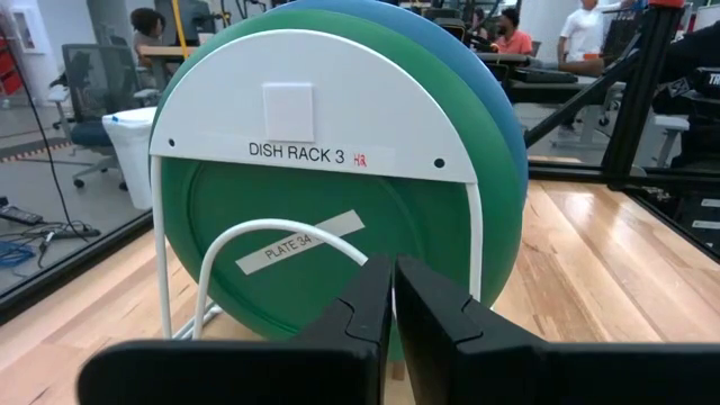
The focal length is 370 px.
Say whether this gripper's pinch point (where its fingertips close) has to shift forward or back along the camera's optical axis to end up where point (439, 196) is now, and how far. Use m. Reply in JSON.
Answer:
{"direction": "forward", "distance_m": 0.058}

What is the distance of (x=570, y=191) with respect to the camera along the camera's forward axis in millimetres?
646

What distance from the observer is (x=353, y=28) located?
0.157 m

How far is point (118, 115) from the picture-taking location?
2.417 meters

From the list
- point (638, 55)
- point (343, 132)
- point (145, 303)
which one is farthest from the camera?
point (638, 55)

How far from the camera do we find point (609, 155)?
2.285 ft

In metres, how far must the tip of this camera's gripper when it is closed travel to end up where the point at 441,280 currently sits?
0.029

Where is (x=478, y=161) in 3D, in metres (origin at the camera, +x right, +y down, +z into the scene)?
(0.051, -0.020, 0.160)

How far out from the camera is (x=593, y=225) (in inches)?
20.45

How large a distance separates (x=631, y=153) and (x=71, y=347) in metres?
0.864

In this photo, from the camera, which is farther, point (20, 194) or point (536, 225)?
point (20, 194)

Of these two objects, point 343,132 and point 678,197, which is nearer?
point 343,132

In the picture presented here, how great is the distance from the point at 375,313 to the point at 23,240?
9.592 ft

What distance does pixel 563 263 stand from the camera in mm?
419

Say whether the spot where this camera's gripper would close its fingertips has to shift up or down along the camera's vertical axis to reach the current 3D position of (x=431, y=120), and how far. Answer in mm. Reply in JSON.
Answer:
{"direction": "up", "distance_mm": 54}

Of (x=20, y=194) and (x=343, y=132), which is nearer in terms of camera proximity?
(x=343, y=132)

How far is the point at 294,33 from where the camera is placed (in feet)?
0.501

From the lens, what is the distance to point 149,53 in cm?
272.7

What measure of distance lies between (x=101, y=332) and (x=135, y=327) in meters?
0.029

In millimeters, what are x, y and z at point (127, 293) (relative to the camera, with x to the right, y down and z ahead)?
(-247, 92, 380)

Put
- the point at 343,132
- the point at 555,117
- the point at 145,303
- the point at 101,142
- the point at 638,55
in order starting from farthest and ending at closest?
the point at 101,142
the point at 555,117
the point at 638,55
the point at 145,303
the point at 343,132

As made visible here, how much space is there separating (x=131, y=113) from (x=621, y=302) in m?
2.902

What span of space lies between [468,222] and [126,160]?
2813mm

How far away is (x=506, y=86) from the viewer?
4.106ft

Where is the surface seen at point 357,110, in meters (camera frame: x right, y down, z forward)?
(-0.002, -0.040, 0.155)

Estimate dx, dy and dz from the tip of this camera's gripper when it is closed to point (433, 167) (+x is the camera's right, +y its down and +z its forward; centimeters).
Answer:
(2.0, -3.6, 4.5)

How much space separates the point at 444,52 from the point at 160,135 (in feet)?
0.487
